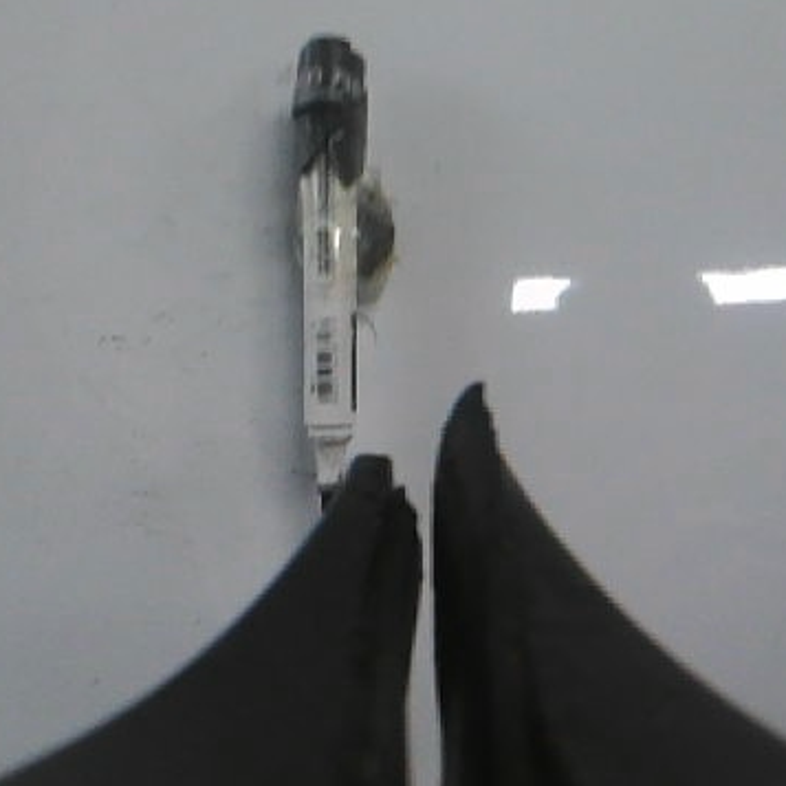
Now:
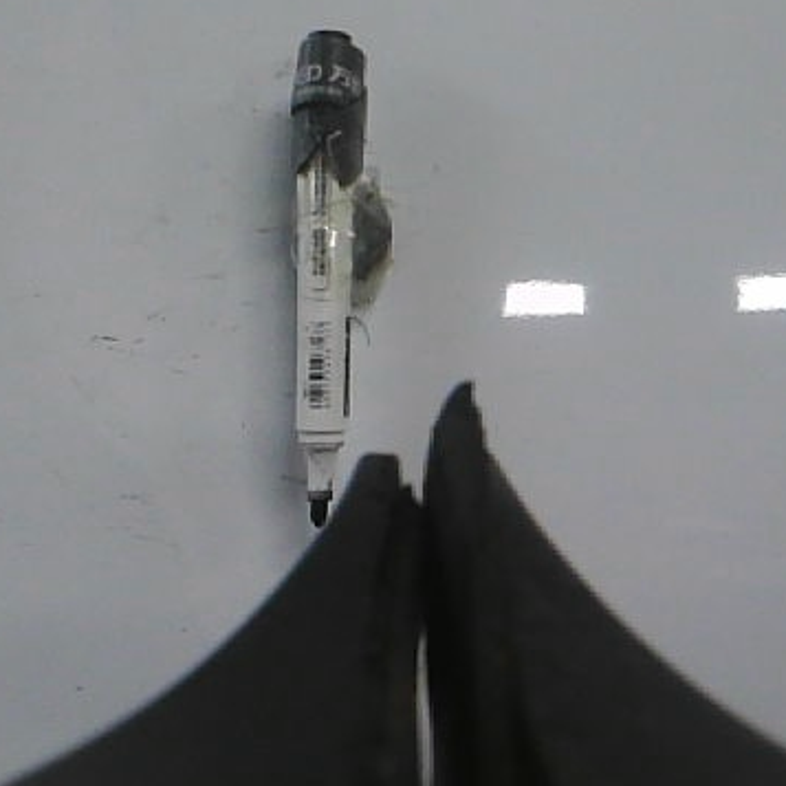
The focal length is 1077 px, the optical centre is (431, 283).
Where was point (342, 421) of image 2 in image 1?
[350, 415]
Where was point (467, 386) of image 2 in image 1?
[479, 387]
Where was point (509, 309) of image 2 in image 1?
[515, 305]
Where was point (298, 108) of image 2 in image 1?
[300, 112]
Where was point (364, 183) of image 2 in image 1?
[366, 183]
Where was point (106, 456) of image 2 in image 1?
[118, 455]
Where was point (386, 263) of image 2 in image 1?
[390, 260]
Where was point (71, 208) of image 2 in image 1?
[80, 211]
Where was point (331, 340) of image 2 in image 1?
[337, 336]
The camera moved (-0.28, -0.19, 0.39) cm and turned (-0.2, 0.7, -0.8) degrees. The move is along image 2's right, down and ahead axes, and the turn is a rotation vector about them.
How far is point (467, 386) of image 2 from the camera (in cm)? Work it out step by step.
Same point in image 1: (479, 387)
Lens distortion: small
Corrected for the turn = (479, 387) rotated by (0.2, -0.7, 0.8) degrees = (464, 384)
Disparity in x = 464 - 467 = -3 px, too small to triangulate
Estimated depth ≈ 31.6 cm
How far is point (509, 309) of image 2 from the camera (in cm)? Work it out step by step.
Same point in image 1: (515, 305)
Lens distortion: small
Corrected for the turn = (515, 305) rotated by (0.2, -0.7, 0.8) degrees = (501, 302)
Disparity in x = 501 - 509 = -8 px, too small to triangulate
Estimated depth ≈ 32.3 cm
